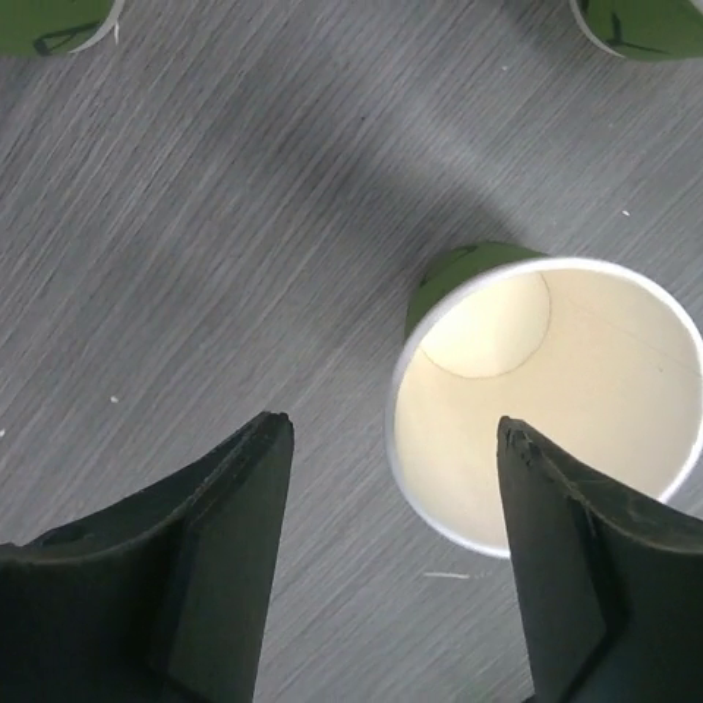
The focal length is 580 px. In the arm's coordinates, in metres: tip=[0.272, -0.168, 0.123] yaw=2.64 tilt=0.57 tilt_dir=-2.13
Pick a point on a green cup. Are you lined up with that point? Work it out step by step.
Green cup: pixel (28, 28)
Going straight down, the gripper lands at: (392, 425)
Error right in the picture ≈ -0.101 m
Error up in the picture ≈ 0.102 m
Picture right, in the arm's axes = (cos(yaw), sin(yaw)) = (cos(2.64), sin(2.64)) = (-0.877, 0.481)
Picture up, in the arm's axes = (-sin(yaw), cos(yaw)) = (-0.481, -0.877)
Move = error right · picture right + error up · picture up = -0.101 · (-0.877, 0.481) + 0.102 · (-0.481, -0.877) = (0.040, -0.138) m
Goal = tip + move = (0.272, -0.168) + (0.040, -0.138) = (0.312, -0.306) m
Distance to move = √(0.040² + (-0.138)²) = 0.144 m
Lined up (within 0.02 m)? 0.144 ≥ 0.02, so no
